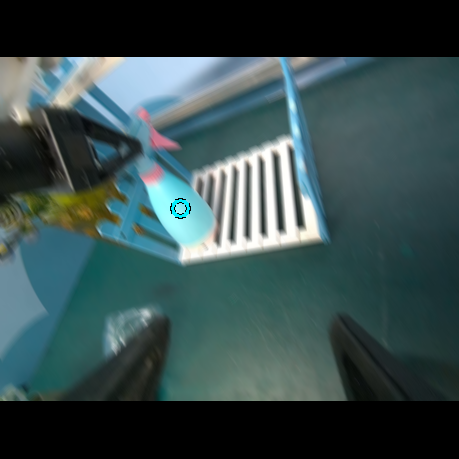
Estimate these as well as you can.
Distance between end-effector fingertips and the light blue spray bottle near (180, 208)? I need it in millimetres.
249 millimetres
